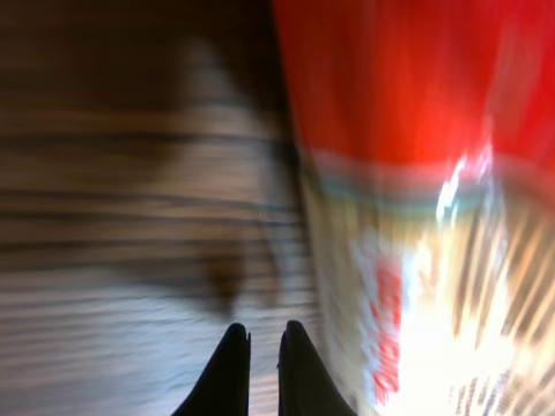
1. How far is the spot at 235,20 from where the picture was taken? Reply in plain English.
The spot at 235,20 sits 6.8 centimeters from the camera.
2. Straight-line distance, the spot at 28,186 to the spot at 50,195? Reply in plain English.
The estimated distance from the spot at 50,195 to the spot at 28,186 is 0.4 centimeters.
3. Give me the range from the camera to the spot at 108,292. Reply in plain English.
The photo places the spot at 108,292 at a depth of 8.7 centimeters.
